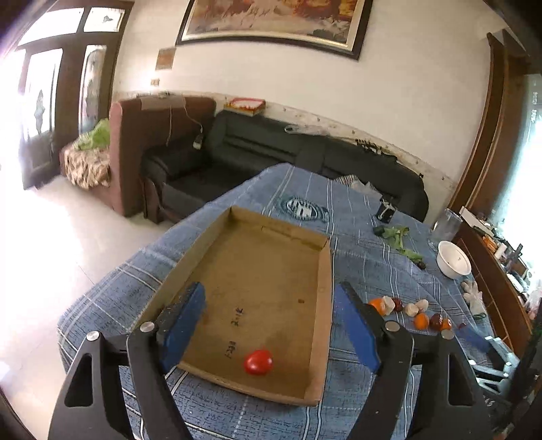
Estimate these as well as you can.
<question>How far back from the lens is the spot at (99, 246) in centimetres? Tell me briefly.</question>
<answer>Roughly 107.9 centimeters.</answer>
<question>the depth at the spot at (434, 202) in centimetres? Tell me briefly.</question>
<answer>I'd estimate 138.4 centimeters.</answer>
<question>Length of the straight line joining the spot at (187, 267) and the spot at (373, 116) in centimetres? Tell me briefly.</question>
<answer>roughly 166.4 centimeters</answer>
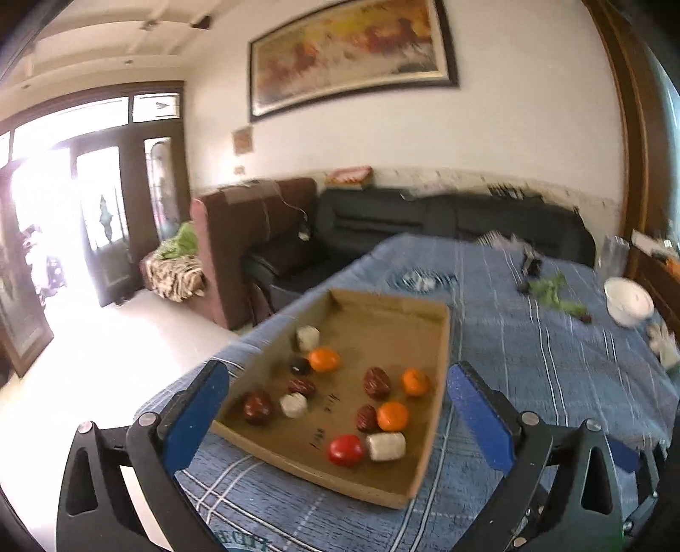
<question>How far back from the lens is the spot at (189, 254) in centimetres? Tell me briefly.</question>
<answer>Roughly 198.7 centimeters.</answer>
<question>the depth at the spot at (271, 269) in centimetres? Tell me briefly.</question>
<answer>I'd estimate 143.8 centimeters.</answer>
<question>Length of the straight line joining the spot at (424, 85) and the spot at (187, 480) in centimetres? Tell me briefly.</question>
<answer>roughly 195.7 centimeters</answer>
